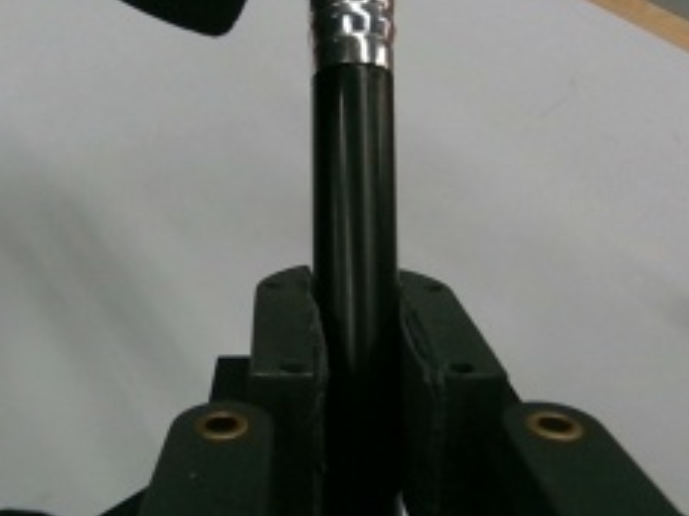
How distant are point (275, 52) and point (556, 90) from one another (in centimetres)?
15.5

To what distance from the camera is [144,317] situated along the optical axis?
222 mm

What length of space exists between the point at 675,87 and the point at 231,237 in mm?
283

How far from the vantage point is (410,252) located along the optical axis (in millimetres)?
265

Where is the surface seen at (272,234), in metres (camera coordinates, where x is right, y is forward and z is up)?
(-0.029, 0.261, 0.009)

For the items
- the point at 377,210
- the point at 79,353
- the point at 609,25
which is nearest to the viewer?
the point at 377,210

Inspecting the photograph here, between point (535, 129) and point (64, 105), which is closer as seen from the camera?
point (64, 105)

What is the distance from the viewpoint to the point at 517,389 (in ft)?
0.742

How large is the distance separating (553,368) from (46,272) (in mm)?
186

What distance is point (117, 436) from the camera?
0.191 metres

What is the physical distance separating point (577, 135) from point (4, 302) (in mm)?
277

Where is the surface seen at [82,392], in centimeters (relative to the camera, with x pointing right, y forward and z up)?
(-8.4, 19.9, -4.3)

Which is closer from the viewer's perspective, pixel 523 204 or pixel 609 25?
pixel 523 204

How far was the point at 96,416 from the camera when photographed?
194 millimetres

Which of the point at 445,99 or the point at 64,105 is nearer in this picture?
the point at 64,105

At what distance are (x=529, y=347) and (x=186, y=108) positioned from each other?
0.627 ft

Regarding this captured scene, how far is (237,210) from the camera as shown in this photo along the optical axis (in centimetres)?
26.7

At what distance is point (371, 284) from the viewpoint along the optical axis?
8.5cm

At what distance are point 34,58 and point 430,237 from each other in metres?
0.222

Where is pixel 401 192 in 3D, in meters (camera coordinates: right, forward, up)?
(0.024, 0.290, 0.029)

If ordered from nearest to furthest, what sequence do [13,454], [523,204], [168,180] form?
[13,454] < [168,180] < [523,204]

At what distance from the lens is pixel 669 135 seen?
1.161 ft

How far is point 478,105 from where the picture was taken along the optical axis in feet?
1.140
